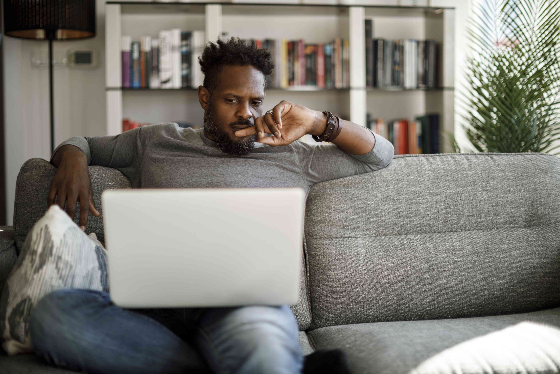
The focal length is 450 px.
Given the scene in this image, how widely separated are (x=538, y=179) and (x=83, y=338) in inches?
55.1

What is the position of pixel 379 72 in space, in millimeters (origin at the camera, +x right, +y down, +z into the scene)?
(633, -727, 2875)

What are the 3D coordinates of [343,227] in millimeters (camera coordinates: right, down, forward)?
(196, 123, 1395)

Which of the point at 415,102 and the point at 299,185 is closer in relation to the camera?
the point at 299,185

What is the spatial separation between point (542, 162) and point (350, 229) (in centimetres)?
71

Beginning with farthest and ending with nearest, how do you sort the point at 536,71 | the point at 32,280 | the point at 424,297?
1. the point at 536,71
2. the point at 424,297
3. the point at 32,280

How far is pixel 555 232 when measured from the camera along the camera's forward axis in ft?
4.67

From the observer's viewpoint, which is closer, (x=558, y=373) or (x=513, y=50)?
(x=558, y=373)

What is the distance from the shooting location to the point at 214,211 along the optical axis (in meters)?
0.80

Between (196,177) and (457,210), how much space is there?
0.82 m

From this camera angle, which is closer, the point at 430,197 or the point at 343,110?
the point at 430,197

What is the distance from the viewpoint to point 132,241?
0.81m

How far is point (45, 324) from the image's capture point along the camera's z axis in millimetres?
871

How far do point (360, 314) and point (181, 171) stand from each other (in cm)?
68

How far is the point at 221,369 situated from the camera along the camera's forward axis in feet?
2.78

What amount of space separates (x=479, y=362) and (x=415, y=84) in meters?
2.26

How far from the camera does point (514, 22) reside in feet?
7.58

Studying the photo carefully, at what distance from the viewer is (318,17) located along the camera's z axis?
9.90 ft

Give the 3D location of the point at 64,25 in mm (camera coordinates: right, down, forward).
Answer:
(-1161, -869, 2439)

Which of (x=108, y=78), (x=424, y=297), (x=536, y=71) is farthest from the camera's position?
(x=108, y=78)

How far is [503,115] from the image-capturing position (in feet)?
7.63

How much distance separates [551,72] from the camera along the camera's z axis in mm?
2238

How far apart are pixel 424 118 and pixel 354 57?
2.02 feet
